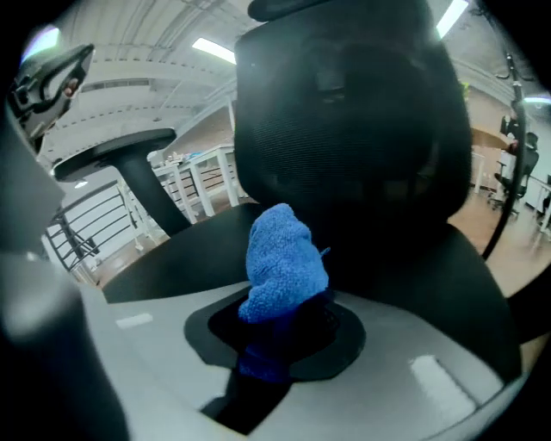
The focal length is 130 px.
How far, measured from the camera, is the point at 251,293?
0.074 metres

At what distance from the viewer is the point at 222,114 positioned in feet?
8.786

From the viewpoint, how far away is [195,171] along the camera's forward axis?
47.32 inches

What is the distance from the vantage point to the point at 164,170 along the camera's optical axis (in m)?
0.968

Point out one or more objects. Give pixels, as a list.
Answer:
- seat [423,257]

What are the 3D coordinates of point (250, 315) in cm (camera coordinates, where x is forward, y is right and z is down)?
(7.0, -1.8, 6.2)

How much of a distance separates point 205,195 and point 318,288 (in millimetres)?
1573

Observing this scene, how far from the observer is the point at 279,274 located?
7.3 cm

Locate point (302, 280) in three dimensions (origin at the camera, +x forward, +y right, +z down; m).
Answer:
(0.072, 0.015, 0.037)

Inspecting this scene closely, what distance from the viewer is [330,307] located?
70mm

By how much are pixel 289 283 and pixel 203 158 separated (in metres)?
1.356

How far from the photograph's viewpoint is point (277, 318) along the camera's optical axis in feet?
0.246

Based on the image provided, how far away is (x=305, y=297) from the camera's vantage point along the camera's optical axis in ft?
0.236
